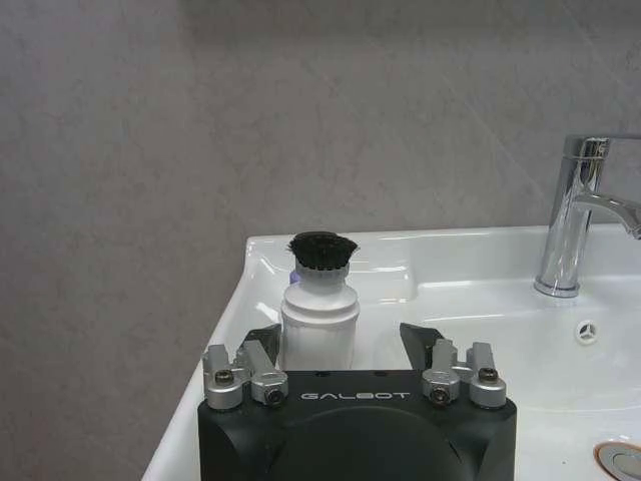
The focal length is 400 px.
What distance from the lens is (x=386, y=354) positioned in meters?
0.380

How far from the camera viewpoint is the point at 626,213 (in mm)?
369

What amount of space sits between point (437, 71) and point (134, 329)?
538 millimetres

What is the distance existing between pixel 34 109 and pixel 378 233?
1.501 feet

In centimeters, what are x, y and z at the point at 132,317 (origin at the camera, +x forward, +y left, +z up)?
(55.8, 27.1, -10.4)

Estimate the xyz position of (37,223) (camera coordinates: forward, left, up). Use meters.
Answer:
(0.516, 0.379, 0.027)

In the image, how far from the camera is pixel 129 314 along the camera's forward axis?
557 mm

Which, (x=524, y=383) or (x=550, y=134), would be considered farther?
(x=550, y=134)

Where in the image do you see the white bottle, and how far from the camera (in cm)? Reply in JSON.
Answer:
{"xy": [318, 319], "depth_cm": 18.0}

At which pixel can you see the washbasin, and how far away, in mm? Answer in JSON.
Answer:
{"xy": [471, 272], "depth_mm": 520}

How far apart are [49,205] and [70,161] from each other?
0.222 feet

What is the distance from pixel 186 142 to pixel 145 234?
13.7 centimetres

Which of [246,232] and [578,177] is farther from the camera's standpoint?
[246,232]

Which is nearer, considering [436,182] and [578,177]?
[578,177]

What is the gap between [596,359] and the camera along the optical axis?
0.441m

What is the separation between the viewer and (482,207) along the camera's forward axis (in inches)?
20.79

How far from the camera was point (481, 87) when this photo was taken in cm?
48.7

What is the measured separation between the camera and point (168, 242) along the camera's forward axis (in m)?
0.528

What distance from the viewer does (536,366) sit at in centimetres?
43.8
